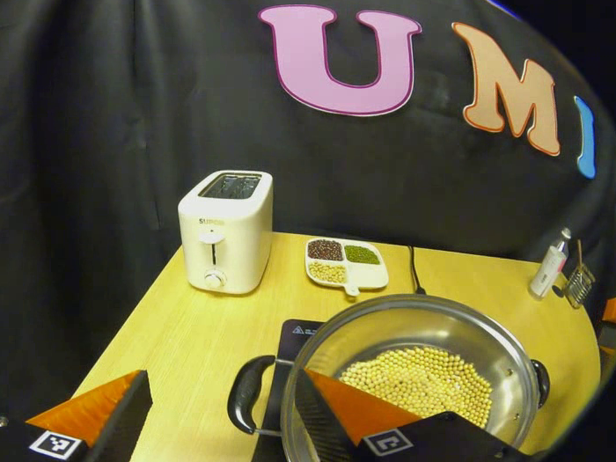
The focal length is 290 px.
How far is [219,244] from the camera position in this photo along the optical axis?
1.243 feet

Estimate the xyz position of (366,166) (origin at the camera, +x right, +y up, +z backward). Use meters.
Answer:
(0.123, 0.144, -0.544)

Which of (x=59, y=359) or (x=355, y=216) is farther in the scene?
(x=355, y=216)

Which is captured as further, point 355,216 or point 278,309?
point 355,216

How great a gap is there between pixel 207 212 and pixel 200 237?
0.138 ft

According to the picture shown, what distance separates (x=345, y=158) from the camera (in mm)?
540

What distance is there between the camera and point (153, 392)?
0.23 meters

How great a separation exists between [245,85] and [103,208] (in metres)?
0.40

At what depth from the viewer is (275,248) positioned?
56.2cm

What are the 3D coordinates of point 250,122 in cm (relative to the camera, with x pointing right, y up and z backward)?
(-9.9, 24.5, -51.2)

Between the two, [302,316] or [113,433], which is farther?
[302,316]

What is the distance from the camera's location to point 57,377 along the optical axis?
0.29 metres

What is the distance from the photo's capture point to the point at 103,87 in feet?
1.22

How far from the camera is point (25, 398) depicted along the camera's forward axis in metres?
0.20

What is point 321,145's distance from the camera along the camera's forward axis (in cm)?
53.0

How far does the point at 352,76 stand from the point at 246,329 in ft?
1.73

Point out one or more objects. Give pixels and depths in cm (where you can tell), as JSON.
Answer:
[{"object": "table", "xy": [185, 348], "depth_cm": 30.4}, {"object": "cord", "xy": [414, 275]}, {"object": "white toaster", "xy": [226, 231], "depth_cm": 36.9}, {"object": "pot", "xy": [414, 377], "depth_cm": 26.2}]

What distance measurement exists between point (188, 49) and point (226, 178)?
33.0cm
